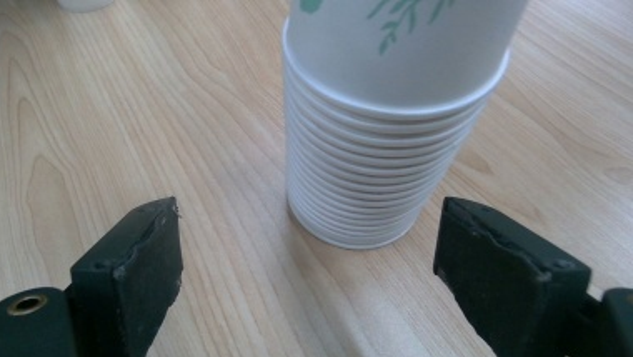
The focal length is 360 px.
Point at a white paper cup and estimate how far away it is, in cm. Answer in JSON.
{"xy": [413, 55], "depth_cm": 8.9}
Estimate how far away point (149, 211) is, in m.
0.089
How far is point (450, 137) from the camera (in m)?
0.117
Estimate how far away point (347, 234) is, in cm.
17.0
